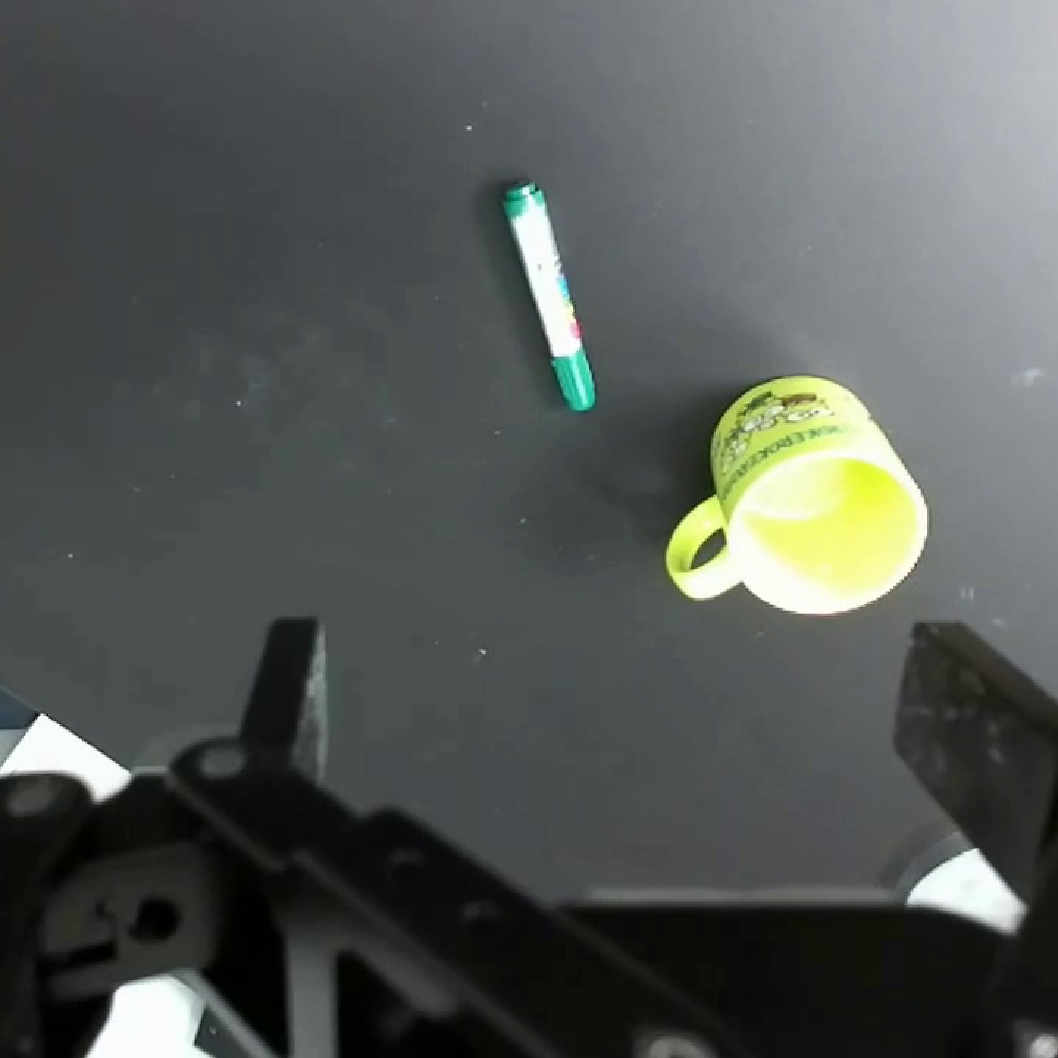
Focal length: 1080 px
If you crop this photo from the bottom edge upward, is the marker near column 525, row 207 the last of the two to be cut away, compared with the mug near column 813, row 504?
Answer: Yes.
Which way, right or left in the camera's view, would the mug near column 813, row 504 move if kicked on the side turned away from the marker near column 525, row 207?
Answer: Left.
If the mug near column 813, row 504 were pushed straight away from the marker near column 525, row 207, which way would it move from the camera's view, right or left?
Answer: Right.
